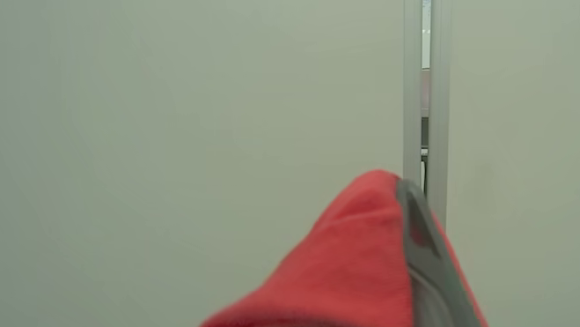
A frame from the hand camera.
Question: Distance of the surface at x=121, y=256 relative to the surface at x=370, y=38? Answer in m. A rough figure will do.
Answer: Just about 0.58 m.

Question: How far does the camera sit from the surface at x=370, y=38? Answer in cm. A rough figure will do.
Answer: About 75 cm.

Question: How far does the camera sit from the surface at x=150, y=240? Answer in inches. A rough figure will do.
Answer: It's about 32 in away.

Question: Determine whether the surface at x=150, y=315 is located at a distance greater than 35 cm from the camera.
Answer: yes

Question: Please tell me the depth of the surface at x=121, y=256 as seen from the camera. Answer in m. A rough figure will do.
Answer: I'd say 0.81 m.

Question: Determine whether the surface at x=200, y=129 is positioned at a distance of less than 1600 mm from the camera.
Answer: yes

